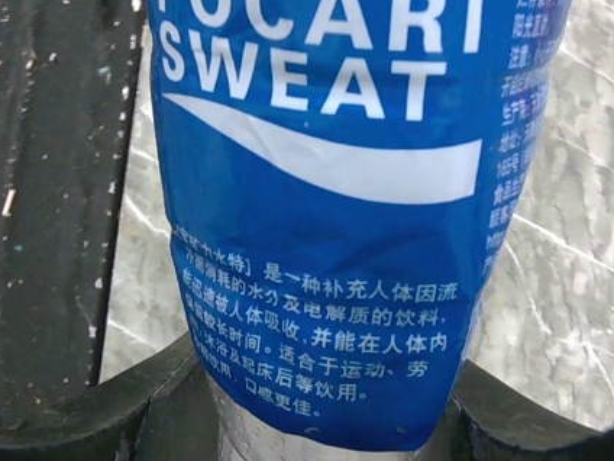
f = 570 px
Of pixel (414, 35) and pixel (611, 264), the more distant from the viewpoint is pixel (611, 264).
The estimated depth of pixel (184, 399) from the camera is 96 mm.
In the comparison between pixel (177, 79) and pixel (610, 48), the closer to the camera is pixel (177, 79).
Relative to the camera, pixel (35, 51) sits at a depth of 251 mm.
The camera is separated from pixel (142, 234) by 249 mm.
distance from pixel (142, 234) to pixel (610, 48) is roughly 225 mm
